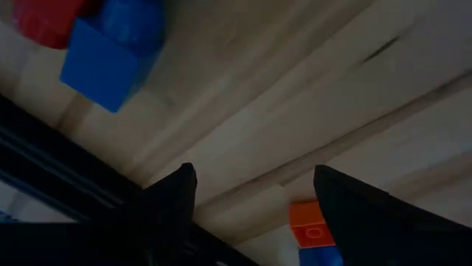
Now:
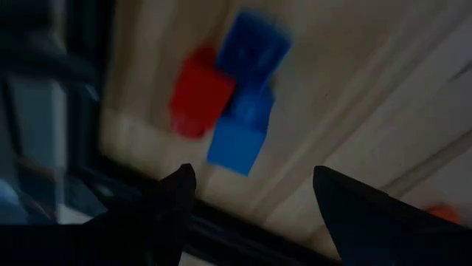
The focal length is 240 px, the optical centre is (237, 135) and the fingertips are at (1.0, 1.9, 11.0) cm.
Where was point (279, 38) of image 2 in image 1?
out of view
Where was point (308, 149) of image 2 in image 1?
[208, 103]
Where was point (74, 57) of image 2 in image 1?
out of view
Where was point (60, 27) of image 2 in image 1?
out of view
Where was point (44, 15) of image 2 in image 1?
out of view
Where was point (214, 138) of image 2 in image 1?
[69, 51]
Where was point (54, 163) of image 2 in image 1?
out of view
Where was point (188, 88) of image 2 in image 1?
out of view
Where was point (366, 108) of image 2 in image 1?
[276, 68]
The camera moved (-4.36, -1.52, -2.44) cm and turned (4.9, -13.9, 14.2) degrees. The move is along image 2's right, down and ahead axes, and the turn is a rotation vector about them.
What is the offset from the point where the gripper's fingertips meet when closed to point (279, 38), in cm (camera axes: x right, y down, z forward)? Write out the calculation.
Same point in image 1: out of view, so can't triangulate
Estimated depth ~ 12.2 cm
Right of the camera = (x - centre x) * depth / focal length = (279 - 237) * 12.2 / 240 = 2.1 cm
Down from the camera = (y - centre y) * depth / focal length = (38 - 135) * 12.2 / 240 = -4.9 cm
From the fingertips = (right, down, depth) - fingertips = (2.1, -4.9, 12.2) - (1.0, 1.9, 11.0) = (1.1, -6.8, 1.2) cm
Would the fingertips close on that exact spot? no
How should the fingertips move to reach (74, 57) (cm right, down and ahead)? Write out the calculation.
Same point in image 1: out of view, so can't triangulate
Estimated depth ~ 14.7 cm
Right of the camera = (x - centre x) * depth / focal length = (74 - 237) * 14.7 / 240 = -10.0 cm
Down from the camera = (y - centre y) * depth / focal length = (57 - 135) * 14.7 / 240 = -4.8 cm
From the fingertips = (right, down, depth) - fingertips = (-10.0, -4.8, 14.7) - (1.0, 1.9, 11.0) = (-11.0, -6.7, 3.7) cm
Would the fingertips close on that exact spot? no
